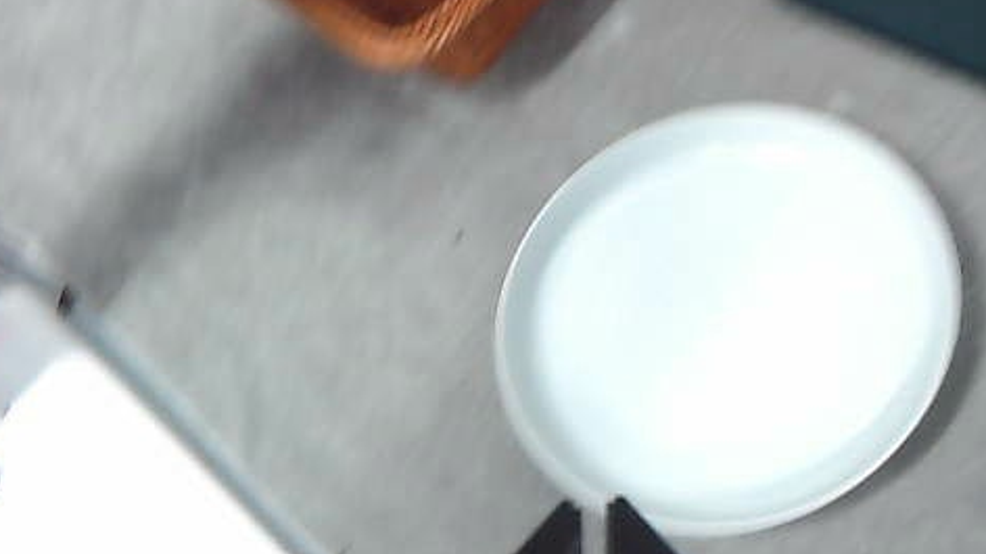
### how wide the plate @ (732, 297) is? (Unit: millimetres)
187 millimetres

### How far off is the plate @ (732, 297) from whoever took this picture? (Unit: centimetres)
38.9 centimetres

